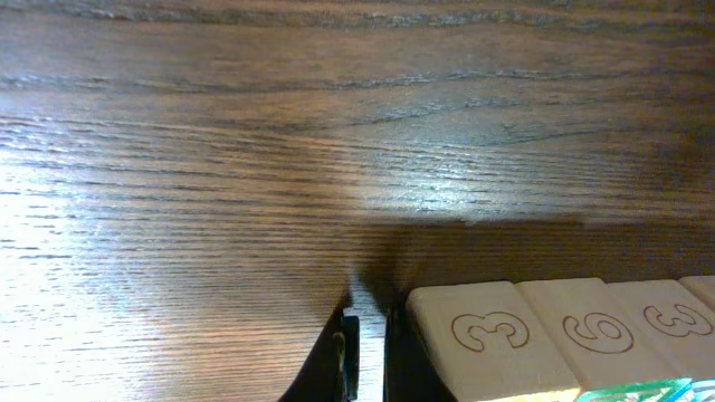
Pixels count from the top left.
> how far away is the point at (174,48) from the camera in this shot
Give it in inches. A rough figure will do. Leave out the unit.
2
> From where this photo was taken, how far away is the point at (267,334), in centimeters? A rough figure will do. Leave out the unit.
8
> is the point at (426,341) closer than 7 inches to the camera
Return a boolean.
true
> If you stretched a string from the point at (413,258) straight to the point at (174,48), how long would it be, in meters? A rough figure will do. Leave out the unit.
0.06
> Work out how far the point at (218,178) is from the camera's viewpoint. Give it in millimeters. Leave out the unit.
65
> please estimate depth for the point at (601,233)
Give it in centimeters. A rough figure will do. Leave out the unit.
9
